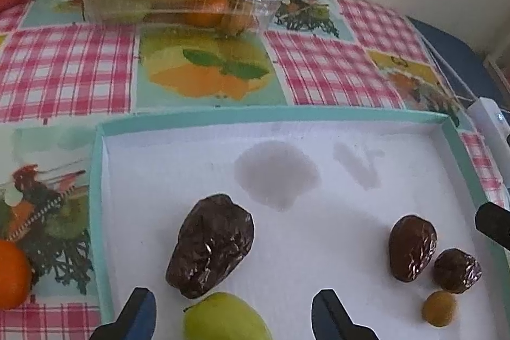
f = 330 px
If someone accidentally deleted half the image and the part of the tray near column 415, row 172 survived, which half went, left or right?
left
In photo terms, if a rope tied to the tray near column 415, row 172 is pulled rightwards, does the tray near column 415, row 172 move toward the centre or away from the centre?
away from the centre
